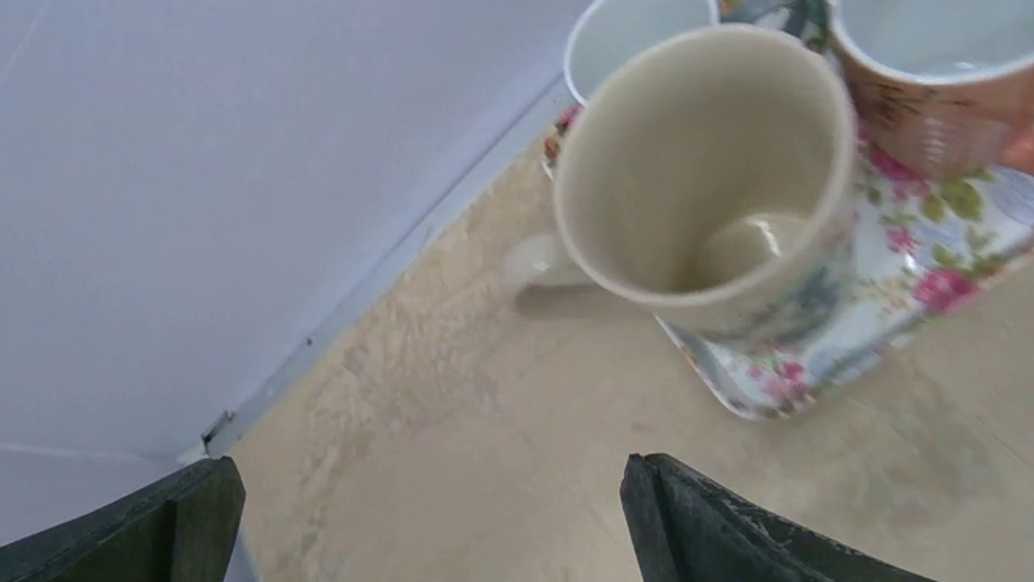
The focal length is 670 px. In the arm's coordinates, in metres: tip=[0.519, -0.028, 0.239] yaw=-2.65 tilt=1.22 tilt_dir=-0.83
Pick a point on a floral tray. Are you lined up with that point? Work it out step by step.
Floral tray: pixel (950, 235)
Where the gripper would land if lowered vertically: (705, 527)
Gap right in the picture: about 0.120 m
Gap up in the picture: about 0.117 m
Picture right, in the arm's axes = (cos(yaw), sin(yaw)) = (cos(-2.65), sin(-2.65)) = (-0.882, -0.472)
Picture up, in the arm's axes = (-sin(yaw), cos(yaw)) = (0.472, -0.882)
Move = gap right * picture right + gap up * picture up = 0.120 * (-0.882, -0.472) + 0.117 * (0.472, -0.882) = (-0.051, -0.160) m
New position = tip + move = (0.519, -0.028) + (-0.051, -0.160) = (0.468, -0.188) m
Distance to move = sqrt((-0.051)^2 + (-0.160)^2) = 0.168 m
Lined up (within 0.02 m)? 0.168 >= 0.02, so no
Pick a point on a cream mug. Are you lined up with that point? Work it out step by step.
Cream mug: pixel (706, 166)
Where the gripper would land if lowered vertically: (705, 527)
Gap right in the picture: about 0.039 m
Gap up in the picture: about 0.138 m
Picture right, in the arm's axes = (cos(yaw), sin(yaw)) = (cos(-2.65), sin(-2.65)) = (-0.882, -0.472)
Picture up, in the arm's axes = (-sin(yaw), cos(yaw)) = (0.472, -0.882)
Move = gap right * picture right + gap up * picture up = 0.039 * (-0.882, -0.472) + 0.138 * (0.472, -0.882) = (0.031, -0.140) m
New position = tip + move = (0.519, -0.028) + (0.031, -0.140) = (0.550, -0.168) m
Distance to move = sqrt(0.031^2 + (-0.140)^2) = 0.143 m
Lined up (within 0.02 m)? 0.143 >= 0.02, so no
